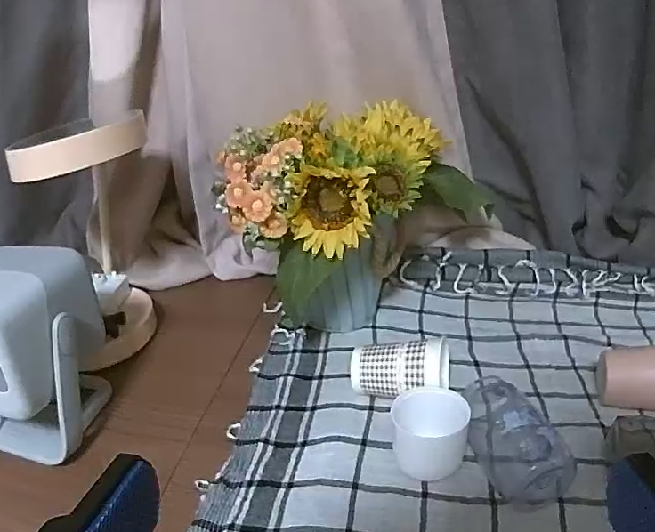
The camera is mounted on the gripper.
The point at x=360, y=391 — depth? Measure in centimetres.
55.7

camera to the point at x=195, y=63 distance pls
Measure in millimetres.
676

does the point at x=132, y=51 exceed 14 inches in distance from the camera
yes

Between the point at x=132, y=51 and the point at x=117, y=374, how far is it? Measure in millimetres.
439

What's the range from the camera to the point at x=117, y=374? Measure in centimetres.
63.7

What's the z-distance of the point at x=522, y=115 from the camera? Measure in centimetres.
66.5

